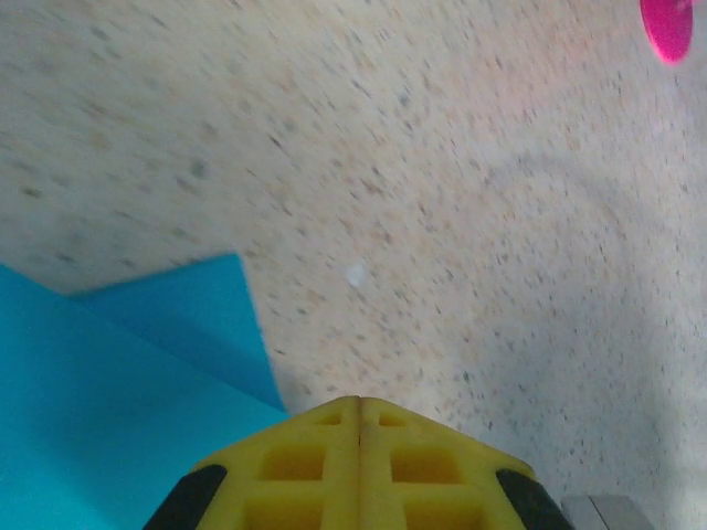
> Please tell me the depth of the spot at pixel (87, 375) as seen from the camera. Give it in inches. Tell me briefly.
Depth: 4.3 inches.
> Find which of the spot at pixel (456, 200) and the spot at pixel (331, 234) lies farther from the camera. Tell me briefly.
I'd go with the spot at pixel (456, 200).
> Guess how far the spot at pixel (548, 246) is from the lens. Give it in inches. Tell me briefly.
I'd say 8.6 inches.
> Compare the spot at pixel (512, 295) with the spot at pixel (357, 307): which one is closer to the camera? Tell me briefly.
The nearer one is the spot at pixel (357, 307).
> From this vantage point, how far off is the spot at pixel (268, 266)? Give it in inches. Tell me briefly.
Maybe 5.5 inches.
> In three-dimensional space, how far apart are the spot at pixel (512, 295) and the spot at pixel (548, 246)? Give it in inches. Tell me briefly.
The distance is about 1.5 inches.
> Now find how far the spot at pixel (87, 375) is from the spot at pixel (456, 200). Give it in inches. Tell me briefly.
That's roughly 5.7 inches.
